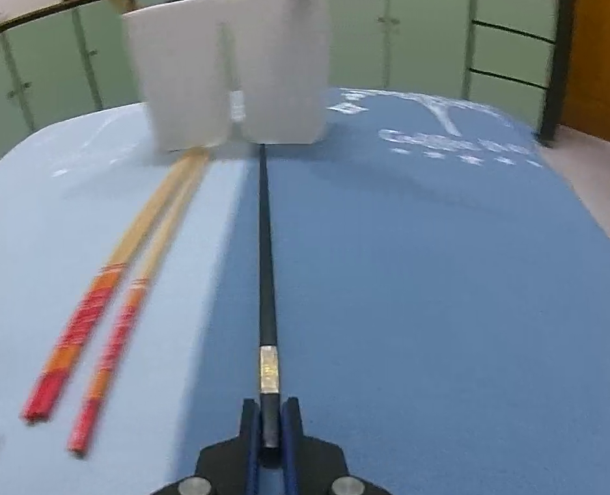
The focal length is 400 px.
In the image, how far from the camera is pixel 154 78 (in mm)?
269

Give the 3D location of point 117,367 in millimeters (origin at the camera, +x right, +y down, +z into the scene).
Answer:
(-75, 47, 142)

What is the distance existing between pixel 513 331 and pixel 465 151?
0.598 ft

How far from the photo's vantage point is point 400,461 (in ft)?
0.368

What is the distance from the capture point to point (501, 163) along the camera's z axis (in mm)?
282

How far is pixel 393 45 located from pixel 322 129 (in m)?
1.582

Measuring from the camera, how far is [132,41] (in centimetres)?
24.9

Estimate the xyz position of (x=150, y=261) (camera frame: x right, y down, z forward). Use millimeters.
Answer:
(-77, 6, 190)

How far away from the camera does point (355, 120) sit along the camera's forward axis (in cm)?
34.3

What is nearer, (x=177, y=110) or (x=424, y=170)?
(x=424, y=170)

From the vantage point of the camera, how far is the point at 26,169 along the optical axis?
1.073ft

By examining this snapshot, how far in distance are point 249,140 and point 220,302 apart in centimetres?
17.7

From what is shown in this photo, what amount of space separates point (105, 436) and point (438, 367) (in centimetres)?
12.7

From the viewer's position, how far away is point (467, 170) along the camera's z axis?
269mm

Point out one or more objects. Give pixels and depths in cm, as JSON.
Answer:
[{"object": "black chopstick", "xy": [266, 254], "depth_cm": 19.2}, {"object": "darker blue mat", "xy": [463, 306], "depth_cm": 16.6}]

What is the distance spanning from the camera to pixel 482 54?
148.8 cm

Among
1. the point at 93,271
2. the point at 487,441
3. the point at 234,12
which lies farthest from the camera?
the point at 234,12

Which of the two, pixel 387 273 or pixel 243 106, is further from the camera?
pixel 243 106
